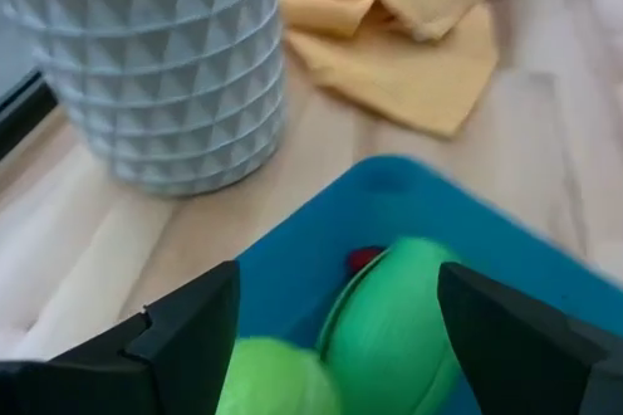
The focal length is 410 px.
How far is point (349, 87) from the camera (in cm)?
32.4
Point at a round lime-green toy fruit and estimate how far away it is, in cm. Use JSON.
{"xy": [279, 392], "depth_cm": 15.2}
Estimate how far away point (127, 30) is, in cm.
17.5
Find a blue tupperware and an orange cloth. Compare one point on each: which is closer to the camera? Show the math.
Blue tupperware: at (391, 199), depth ~ 22.8 cm
Orange cloth: at (391, 34), depth ~ 37.3 cm
Compare the depths: 22.8 < 37.3
Answer: blue tupperware
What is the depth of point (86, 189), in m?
0.28
